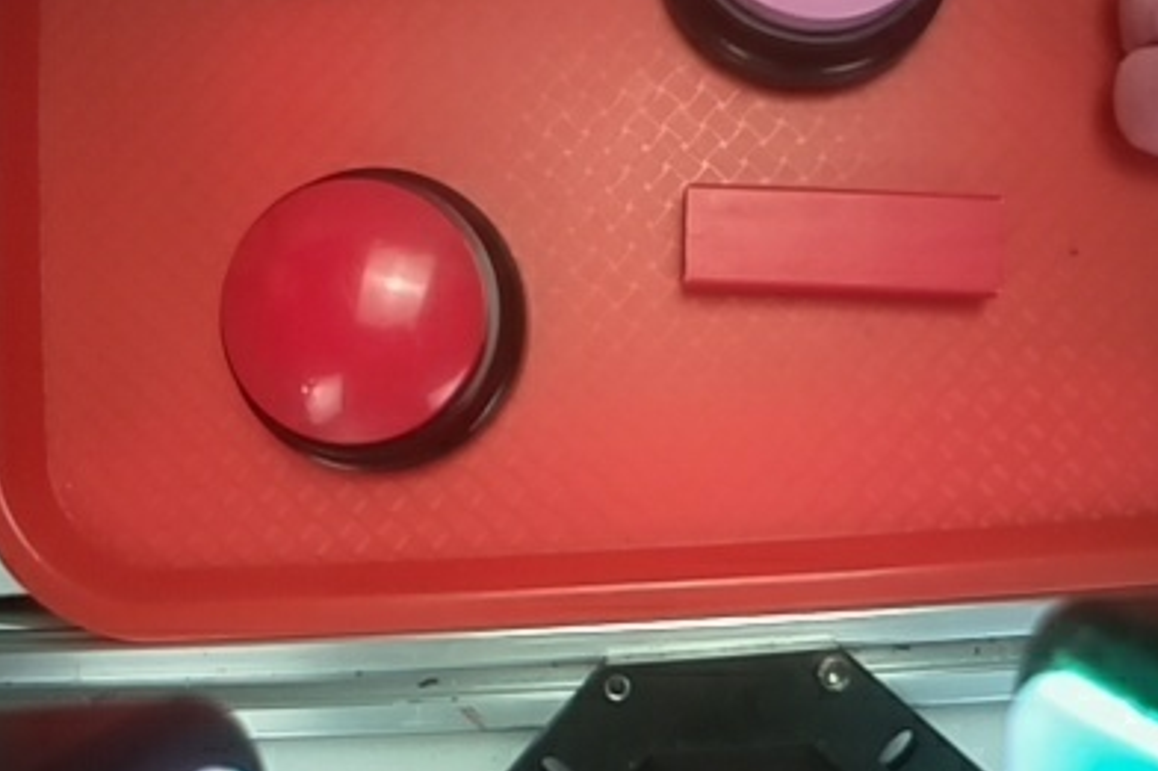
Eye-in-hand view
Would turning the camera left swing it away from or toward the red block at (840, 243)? away from
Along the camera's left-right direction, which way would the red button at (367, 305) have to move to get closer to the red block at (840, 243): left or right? right
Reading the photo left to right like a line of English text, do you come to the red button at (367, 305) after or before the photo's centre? before
